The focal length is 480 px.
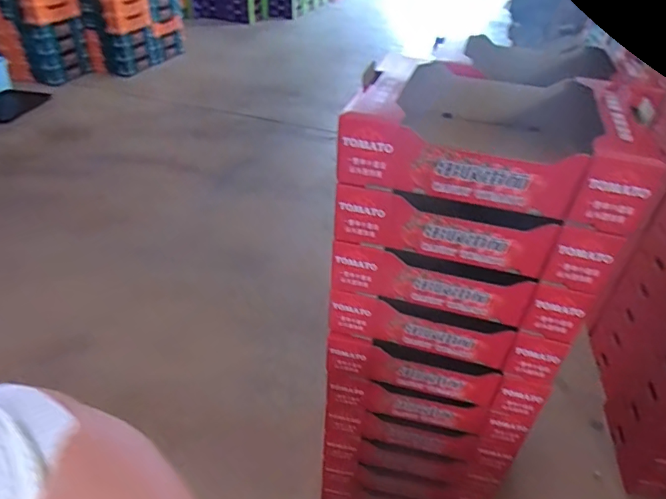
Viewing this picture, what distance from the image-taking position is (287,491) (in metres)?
1.241

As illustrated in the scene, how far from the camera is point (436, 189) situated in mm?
668

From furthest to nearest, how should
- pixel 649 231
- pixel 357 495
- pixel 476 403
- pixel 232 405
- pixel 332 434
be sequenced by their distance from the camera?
1. pixel 232 405
2. pixel 649 231
3. pixel 357 495
4. pixel 332 434
5. pixel 476 403

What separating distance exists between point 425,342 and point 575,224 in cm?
32.6

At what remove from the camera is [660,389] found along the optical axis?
1167mm

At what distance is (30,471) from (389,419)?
33.88 inches

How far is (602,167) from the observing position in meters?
0.569

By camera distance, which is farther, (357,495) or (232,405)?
(232,405)

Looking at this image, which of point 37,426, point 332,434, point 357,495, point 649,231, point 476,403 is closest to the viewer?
point 37,426

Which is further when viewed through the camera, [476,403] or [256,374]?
[256,374]

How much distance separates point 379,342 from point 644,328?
955 mm

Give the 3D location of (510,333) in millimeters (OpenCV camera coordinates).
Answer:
(288, 137, 768)

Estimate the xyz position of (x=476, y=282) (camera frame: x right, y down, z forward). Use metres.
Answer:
(0.222, 0.051, 0.738)

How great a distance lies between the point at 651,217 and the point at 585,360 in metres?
0.473

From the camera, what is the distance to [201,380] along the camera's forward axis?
1.646 meters

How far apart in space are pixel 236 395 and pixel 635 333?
1258mm

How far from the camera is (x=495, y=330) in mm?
787

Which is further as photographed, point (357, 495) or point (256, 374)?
point (256, 374)

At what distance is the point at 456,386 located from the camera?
87.2 cm

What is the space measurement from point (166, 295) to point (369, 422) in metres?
1.270

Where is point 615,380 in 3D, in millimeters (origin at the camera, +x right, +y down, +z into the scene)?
(890, 415, 1478)

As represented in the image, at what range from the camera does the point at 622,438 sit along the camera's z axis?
1322 mm

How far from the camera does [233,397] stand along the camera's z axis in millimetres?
1591
